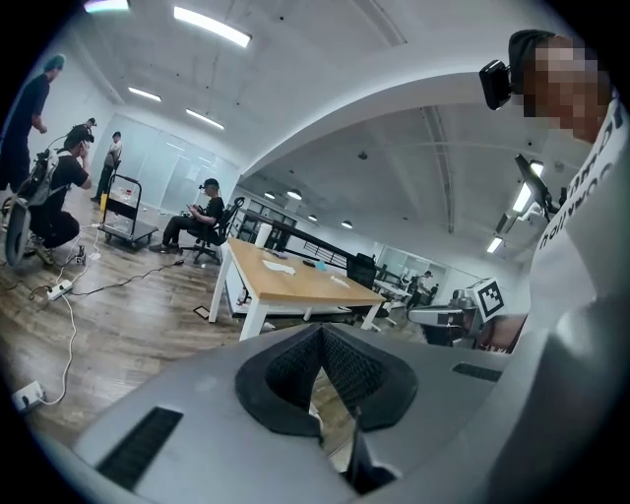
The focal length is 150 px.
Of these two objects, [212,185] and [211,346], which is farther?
[212,185]

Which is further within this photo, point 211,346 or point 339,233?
point 339,233

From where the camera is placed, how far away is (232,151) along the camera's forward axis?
13.804ft

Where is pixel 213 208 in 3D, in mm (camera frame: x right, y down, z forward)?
(-1517, -627, 1857)

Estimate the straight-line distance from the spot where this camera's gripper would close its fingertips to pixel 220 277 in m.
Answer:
1.20

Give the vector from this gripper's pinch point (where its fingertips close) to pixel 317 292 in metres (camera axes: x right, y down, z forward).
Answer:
(-0.010, 0.144, 0.581)

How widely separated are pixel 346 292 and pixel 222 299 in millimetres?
1353

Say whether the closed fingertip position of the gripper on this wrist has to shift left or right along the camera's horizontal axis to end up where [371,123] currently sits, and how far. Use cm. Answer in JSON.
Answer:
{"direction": "right", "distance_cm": 98.7}

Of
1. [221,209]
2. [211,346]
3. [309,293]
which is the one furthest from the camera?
[221,209]

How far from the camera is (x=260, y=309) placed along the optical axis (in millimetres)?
495

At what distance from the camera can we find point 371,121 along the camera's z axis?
6.980 ft

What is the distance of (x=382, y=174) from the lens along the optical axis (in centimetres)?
353.7

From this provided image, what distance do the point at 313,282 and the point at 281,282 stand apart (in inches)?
10.44

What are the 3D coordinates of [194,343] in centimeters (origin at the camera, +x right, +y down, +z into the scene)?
(-87.5, 65.2, 77.5)

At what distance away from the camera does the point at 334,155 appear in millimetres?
3561

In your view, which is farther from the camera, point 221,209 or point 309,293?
point 221,209

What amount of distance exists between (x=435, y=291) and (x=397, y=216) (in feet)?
10.19

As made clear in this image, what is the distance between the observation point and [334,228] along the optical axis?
19.965 feet

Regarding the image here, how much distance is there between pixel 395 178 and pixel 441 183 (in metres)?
1.17

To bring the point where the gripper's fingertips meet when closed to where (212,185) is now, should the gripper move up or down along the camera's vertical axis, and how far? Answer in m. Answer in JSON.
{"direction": "up", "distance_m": 0.988}

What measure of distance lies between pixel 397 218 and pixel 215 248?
5816 mm

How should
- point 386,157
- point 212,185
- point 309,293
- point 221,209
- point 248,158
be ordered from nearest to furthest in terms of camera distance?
point 309,293
point 212,185
point 221,209
point 386,157
point 248,158

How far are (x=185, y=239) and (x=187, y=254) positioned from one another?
2.013ft

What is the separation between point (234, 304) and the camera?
1327mm

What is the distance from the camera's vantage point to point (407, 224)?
5033 millimetres

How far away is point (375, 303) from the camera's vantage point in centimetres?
116.5

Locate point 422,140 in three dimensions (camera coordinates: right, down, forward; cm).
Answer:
(187.1, -198.8, 196.1)
